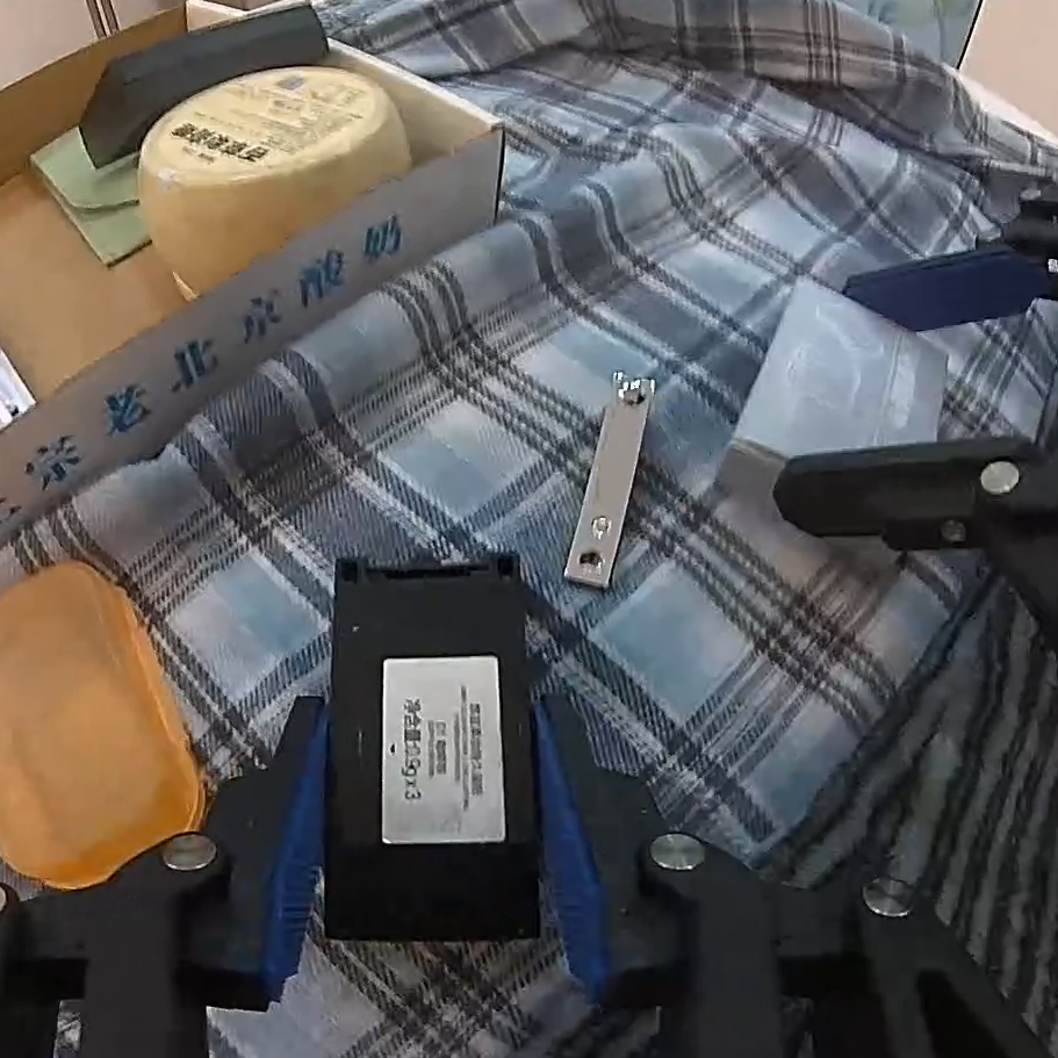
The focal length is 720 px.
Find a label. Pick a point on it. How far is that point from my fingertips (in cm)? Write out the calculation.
Where the fingertips would meet: pixel (431, 719), depth ≈ 13.1 cm
Label: pixel (443, 732), depth ≈ 11.1 cm
Forward = object depth - fingertip depth = 11.1 - 13.1 = -2.0 cm
Right of the fingertips ≈ 0.2 cm
Down from the fingertips ≈ -0.3 cm
Total distance = √(forward² + right² + down²) = √((-2.0)² + 0.2² + (-0.3)²) = 2.0 cm
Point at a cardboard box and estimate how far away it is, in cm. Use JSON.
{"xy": [114, 359], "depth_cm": 13.0}
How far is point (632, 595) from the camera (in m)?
0.140
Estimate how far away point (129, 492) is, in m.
0.136
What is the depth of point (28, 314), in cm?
18.8
